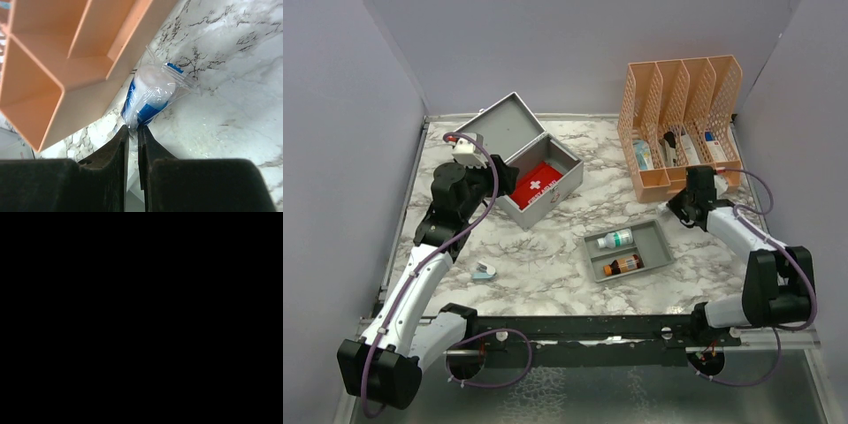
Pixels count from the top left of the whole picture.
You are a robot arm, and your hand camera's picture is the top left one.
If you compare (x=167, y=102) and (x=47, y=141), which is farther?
(x=47, y=141)

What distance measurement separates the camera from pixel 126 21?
16.2 cm

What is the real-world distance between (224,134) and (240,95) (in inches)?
1.59

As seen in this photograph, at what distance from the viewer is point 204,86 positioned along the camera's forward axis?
160 mm

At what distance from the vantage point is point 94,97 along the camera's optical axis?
0.16 metres

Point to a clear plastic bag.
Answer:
(150,94)

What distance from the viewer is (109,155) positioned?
8.2 centimetres

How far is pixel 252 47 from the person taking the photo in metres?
0.14

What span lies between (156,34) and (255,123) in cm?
11.9

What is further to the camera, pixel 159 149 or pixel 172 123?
pixel 172 123

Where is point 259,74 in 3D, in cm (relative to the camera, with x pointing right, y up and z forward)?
(9.4, 2.6, 13.8)

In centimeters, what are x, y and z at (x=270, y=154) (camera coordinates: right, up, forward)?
(11.3, -4.2, 15.2)

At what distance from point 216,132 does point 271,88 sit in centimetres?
5.8

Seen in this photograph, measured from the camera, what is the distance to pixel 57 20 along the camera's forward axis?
14.1 centimetres

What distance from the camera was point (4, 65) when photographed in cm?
13.9

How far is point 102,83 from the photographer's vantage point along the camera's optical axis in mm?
154

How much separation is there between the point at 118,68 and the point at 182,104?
71mm

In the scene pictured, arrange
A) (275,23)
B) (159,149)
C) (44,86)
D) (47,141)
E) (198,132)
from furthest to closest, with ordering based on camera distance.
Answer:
1. (44,86)
2. (198,132)
3. (47,141)
4. (275,23)
5. (159,149)
